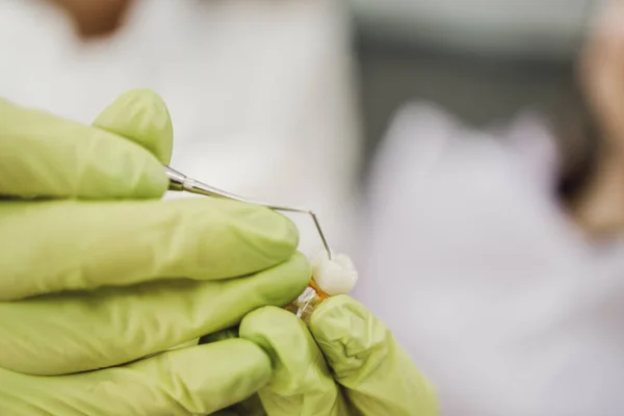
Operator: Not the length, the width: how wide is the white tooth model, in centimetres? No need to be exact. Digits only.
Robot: 1
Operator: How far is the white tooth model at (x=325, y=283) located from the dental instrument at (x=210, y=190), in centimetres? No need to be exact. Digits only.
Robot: 4
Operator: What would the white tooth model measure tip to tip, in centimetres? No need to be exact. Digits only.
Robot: 2
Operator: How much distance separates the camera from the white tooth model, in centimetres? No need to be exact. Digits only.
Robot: 22
